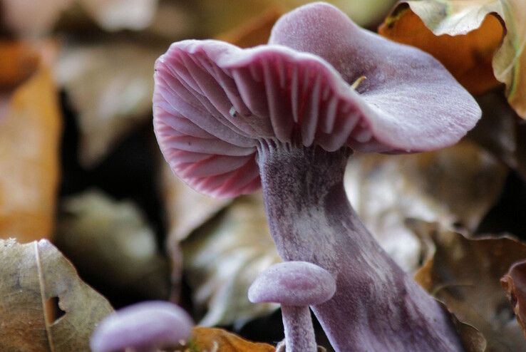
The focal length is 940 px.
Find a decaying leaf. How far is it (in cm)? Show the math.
Position in the image: (422, 194)
Endpoints: (355, 208), (504, 175)
Size in pixels = √((504 − 355)² + (208 − 175)²) = 153 px
True size ≈ 2.7 cm
Distance = focal length × true size / size in pixels = 940 × 2.7 / 153 = 16.6 cm
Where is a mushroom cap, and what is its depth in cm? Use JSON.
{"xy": [293, 284], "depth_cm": 11.0}
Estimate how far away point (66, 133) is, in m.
0.200
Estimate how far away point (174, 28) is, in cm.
21.6
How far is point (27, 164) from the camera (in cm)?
17.2
